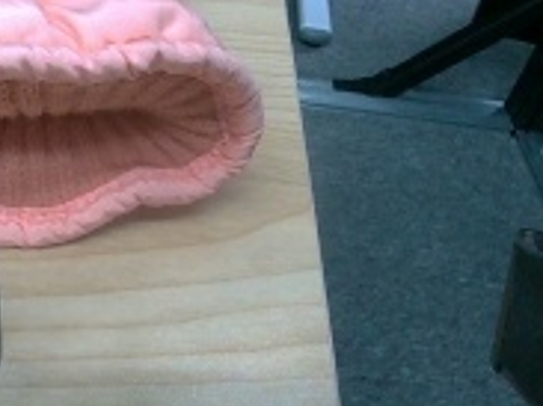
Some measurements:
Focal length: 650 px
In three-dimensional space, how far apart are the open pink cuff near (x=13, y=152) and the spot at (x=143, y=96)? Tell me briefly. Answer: Best guess: 0.034m.
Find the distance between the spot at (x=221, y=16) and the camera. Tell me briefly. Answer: Roughly 0.237m from the viewpoint.
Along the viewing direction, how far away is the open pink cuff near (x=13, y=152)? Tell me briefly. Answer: About 0.141m.
